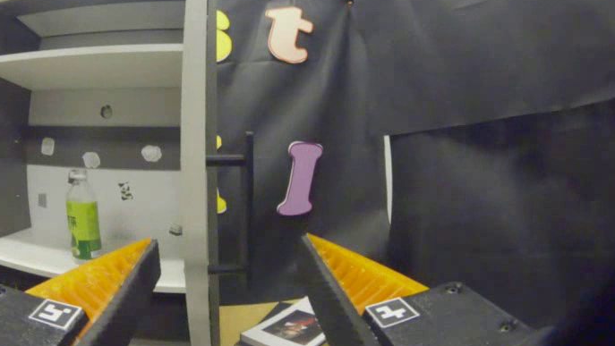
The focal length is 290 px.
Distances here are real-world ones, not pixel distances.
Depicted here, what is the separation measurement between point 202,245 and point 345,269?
0.09m

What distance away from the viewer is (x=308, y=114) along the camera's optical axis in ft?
3.50

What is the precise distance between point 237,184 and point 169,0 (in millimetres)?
716

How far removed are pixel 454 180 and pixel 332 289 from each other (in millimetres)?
752

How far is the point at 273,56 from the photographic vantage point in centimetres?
100.3

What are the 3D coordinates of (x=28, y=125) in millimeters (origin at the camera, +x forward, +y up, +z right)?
(436, 104, -671)

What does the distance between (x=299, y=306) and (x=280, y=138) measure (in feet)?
2.18

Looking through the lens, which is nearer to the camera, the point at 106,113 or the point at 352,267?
the point at 352,267

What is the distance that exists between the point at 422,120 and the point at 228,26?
2.652 ft

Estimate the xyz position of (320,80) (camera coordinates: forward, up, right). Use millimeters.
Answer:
(1077, 409, 67)

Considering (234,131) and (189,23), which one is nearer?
(189,23)

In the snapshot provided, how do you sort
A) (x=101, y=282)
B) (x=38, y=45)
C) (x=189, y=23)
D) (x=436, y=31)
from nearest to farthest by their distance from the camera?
(x=101, y=282) → (x=189, y=23) → (x=38, y=45) → (x=436, y=31)

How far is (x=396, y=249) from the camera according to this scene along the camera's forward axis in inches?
39.99

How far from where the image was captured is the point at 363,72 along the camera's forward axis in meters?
1.12

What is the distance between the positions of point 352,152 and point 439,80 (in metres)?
0.51

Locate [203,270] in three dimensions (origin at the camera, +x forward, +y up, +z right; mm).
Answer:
(161, -71, -59)

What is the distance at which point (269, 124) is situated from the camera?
3.340ft

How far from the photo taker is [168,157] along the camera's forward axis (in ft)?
2.00

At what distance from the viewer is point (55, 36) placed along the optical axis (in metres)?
0.43

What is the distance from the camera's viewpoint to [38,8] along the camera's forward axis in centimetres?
28.7

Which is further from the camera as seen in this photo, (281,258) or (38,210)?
(281,258)

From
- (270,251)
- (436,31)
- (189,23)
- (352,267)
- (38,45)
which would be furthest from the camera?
(270,251)

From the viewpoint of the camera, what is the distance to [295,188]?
1085mm
